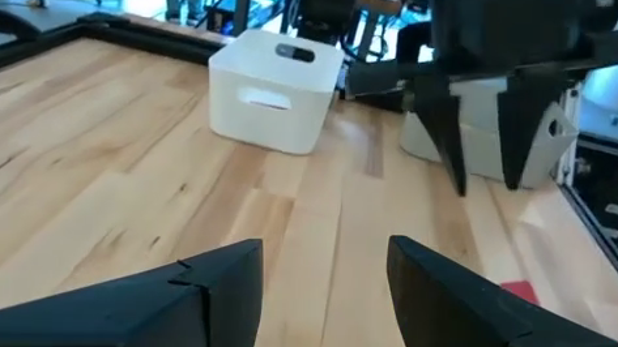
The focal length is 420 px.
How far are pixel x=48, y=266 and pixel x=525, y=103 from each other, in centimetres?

34.5 centimetres

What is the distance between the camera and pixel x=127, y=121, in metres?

0.470 metres

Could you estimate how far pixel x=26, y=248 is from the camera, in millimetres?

290 millimetres

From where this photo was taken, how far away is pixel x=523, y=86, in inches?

11.3 inches

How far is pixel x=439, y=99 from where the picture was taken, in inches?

11.1 inches

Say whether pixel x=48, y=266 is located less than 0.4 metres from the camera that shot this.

yes

